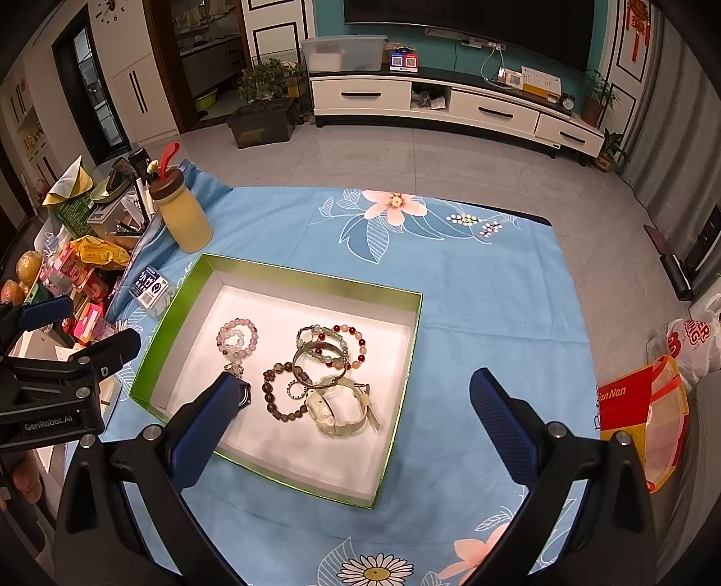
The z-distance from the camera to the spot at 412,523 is 0.21 metres.
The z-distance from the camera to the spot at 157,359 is 0.26 metres.
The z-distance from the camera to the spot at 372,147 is 1.42 metres.
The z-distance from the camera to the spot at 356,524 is 0.21 metres.
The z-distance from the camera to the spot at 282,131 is 1.46 metres.
